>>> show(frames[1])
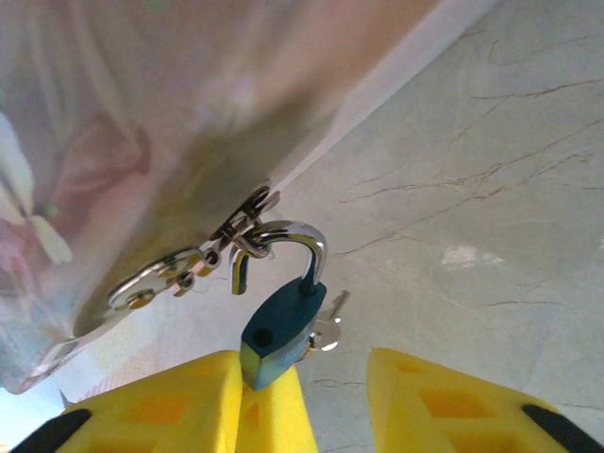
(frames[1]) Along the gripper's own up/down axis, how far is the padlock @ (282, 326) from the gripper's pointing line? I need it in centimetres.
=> 0.6 up
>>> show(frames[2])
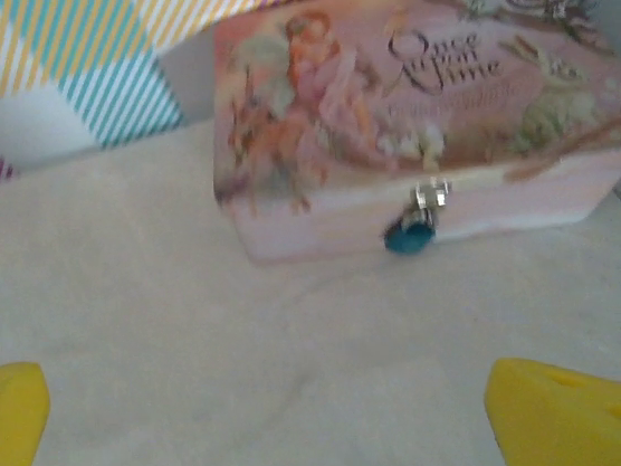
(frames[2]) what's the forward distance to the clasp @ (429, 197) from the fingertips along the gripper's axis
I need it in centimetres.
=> 15.9
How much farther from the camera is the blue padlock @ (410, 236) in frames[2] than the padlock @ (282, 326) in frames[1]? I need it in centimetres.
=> 17.8
